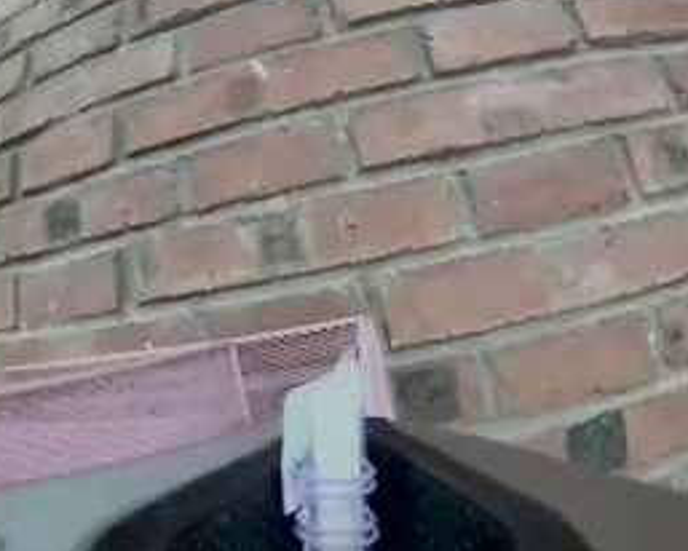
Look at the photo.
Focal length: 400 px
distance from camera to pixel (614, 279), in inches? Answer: 9.3
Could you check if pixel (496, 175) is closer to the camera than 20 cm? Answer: No
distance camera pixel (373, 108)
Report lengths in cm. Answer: 26.3
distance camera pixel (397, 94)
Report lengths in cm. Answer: 26.2
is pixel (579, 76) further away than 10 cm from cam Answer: Yes
